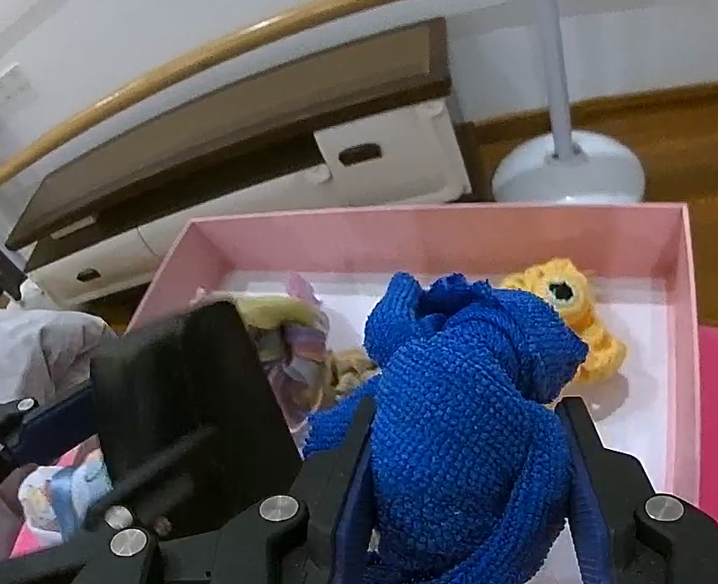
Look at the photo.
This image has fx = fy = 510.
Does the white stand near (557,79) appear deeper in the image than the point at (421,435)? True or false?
true

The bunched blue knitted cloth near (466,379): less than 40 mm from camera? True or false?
false

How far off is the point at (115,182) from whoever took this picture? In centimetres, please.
120.5 cm

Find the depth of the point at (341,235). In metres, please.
0.266 m

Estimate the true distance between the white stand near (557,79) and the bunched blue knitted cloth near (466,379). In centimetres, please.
99.0 cm

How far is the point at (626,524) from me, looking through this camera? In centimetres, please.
6.7 cm

